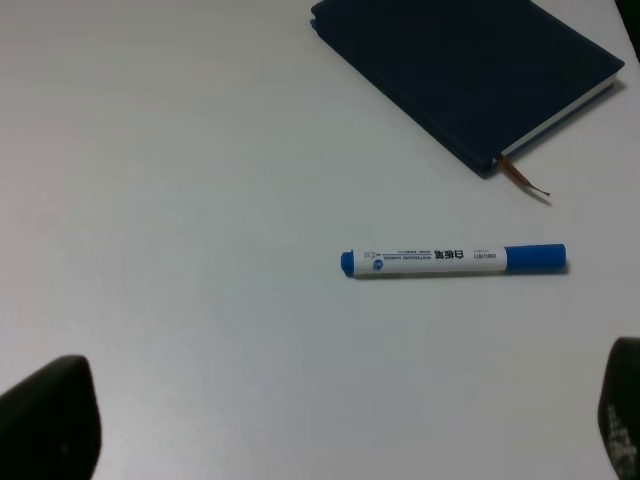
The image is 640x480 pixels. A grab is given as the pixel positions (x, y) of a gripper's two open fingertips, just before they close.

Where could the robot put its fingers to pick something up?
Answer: [[446, 243], [456, 290]]

